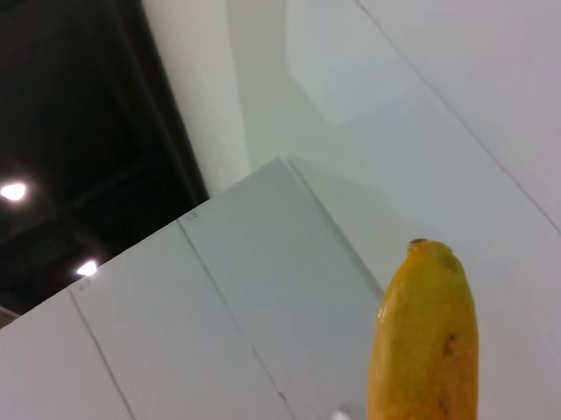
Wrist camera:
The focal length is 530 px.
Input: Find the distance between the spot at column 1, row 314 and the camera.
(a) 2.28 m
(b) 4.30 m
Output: (b)
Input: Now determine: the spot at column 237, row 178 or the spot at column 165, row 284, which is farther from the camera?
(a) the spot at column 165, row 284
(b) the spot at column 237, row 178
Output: (b)
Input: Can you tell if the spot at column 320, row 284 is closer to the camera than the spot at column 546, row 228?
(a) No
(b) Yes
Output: (a)
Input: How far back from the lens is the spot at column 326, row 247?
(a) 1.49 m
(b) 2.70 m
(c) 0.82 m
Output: (a)
